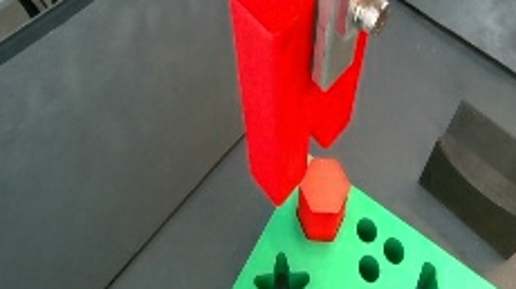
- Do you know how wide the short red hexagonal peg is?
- Somewhere near 4.6 cm.
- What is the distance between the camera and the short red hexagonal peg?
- It's roughly 34.7 cm from the lens.
